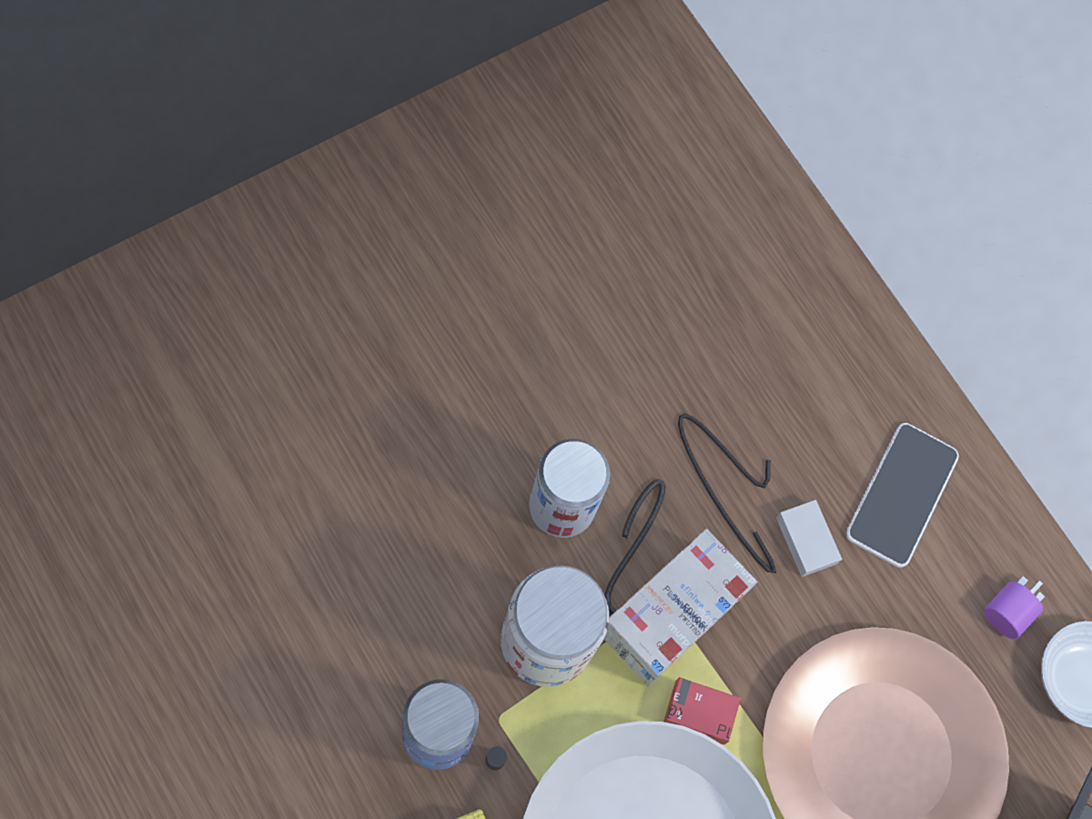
the charger width ... 0.04 m
the charger span ... 0.06 m
width (the can at <439, 723>) ... 0.06 m
width (the phone) ... 0.07 m
closest between the phone and the can at <439, 723> ... the can
